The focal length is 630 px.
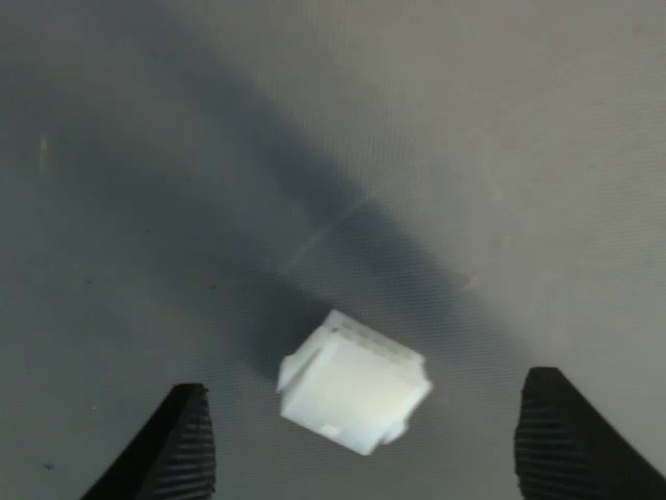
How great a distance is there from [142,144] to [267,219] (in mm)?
29

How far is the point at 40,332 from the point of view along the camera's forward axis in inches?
5.31

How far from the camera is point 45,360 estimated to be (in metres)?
0.14

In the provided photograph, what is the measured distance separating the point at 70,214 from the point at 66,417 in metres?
0.05

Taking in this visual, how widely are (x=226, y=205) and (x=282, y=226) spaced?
0.49 inches

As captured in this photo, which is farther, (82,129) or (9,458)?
(9,458)

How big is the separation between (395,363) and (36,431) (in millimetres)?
83

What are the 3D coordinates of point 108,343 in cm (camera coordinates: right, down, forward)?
(-4.9, 2.0, 13.7)

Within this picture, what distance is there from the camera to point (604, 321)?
0.472ft

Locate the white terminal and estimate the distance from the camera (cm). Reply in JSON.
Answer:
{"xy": [354, 382], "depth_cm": 13.4}

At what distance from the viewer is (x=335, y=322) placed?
0.450ft

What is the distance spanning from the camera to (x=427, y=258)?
0.14 m

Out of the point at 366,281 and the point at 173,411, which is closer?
the point at 173,411

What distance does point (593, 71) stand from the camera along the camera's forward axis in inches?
4.83

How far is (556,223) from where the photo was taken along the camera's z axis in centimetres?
13.4

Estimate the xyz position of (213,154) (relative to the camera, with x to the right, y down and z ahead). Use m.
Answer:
(-0.024, -0.019, 0.125)

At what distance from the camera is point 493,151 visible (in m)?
0.13
